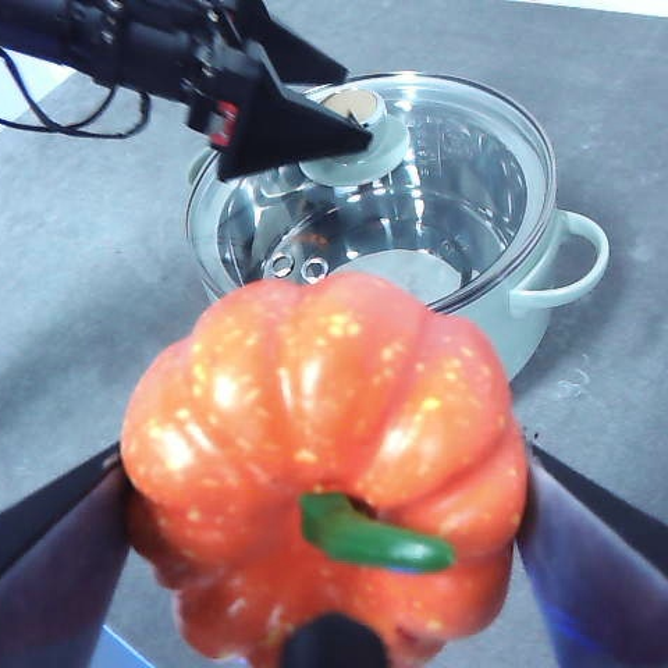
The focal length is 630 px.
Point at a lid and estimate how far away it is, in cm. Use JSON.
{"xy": [444, 205], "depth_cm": 50.3}
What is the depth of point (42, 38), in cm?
32.0
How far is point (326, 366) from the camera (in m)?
0.101
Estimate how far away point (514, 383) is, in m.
0.459
